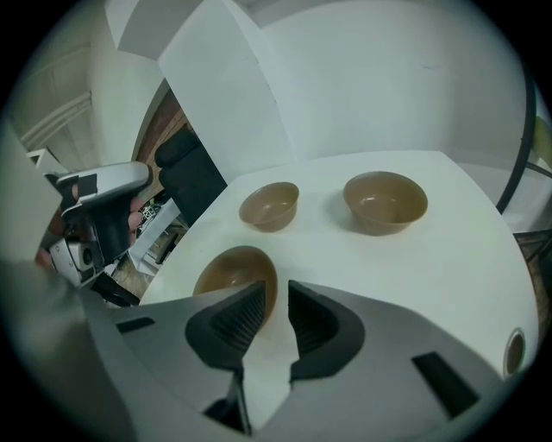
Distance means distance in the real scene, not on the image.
Operator: Please determine how far apart point x=390, y=251 and point x=285, y=309 are. Tell me briefly.
Robot: Looks like 5.9 in.
Operator: Compare the depth of point x=285, y=309 and point x=186, y=217; which is closer to the camera? Tell me briefly.
Robot: Point x=285, y=309, it seems.
Operator: Give me the depth of point x=390, y=251. Tell me briefly.
Robot: Roughly 5.2 in from the viewpoint.
Operator: What distance separates point x=262, y=103 from the camera? Answer in a sentence.
Robot: It's 12.9 in away.
